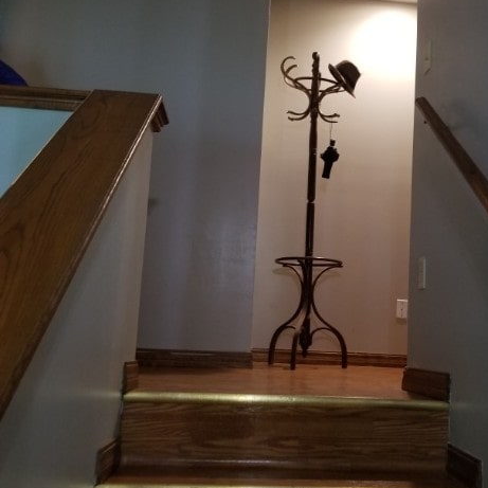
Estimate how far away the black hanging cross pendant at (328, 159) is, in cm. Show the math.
Opposite edges: (332, 139), (324, 179)
Actual size: about 21.7 cm
Size in the image = sqrt((332 - 324)^2 + (179 - 139)^2) = 41 px
Focal length: about 580 px
Distance from the camera = focal length * actual size / size in the image = 580 * 21.7 / 41 = 307.0 cm
